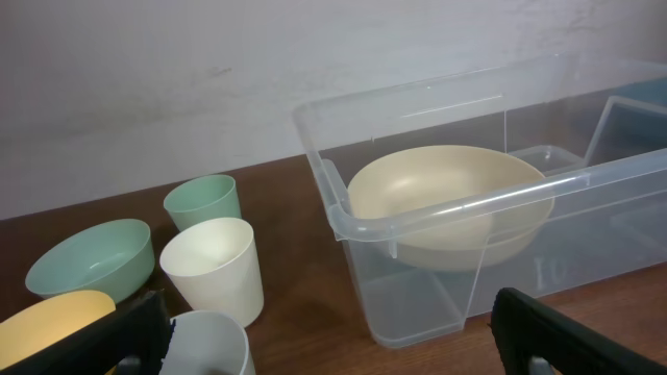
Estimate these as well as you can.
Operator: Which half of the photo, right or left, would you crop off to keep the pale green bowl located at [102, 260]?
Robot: Right
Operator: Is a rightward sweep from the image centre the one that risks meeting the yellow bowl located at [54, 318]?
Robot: No
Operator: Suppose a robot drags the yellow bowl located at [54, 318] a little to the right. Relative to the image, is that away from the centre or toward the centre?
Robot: Toward the centre
